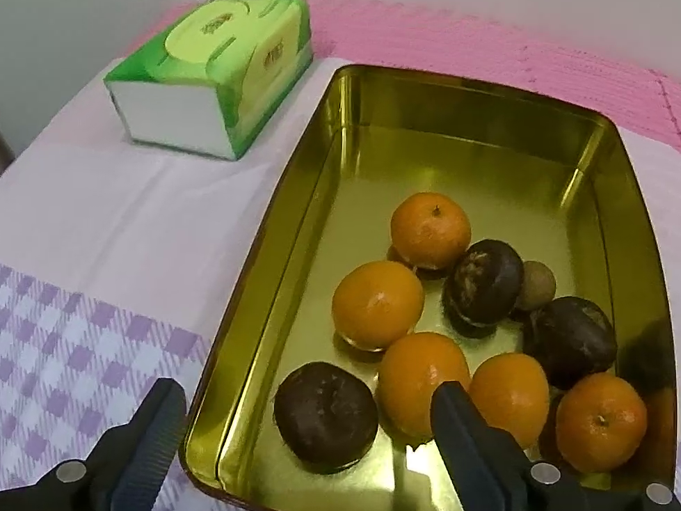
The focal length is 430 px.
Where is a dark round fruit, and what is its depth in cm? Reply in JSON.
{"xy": [325, 412], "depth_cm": 14.5}
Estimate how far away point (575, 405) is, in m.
0.137
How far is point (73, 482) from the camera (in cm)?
6.8
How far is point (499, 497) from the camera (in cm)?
6.9
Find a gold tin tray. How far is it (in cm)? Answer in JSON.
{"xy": [538, 170], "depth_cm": 23.8}
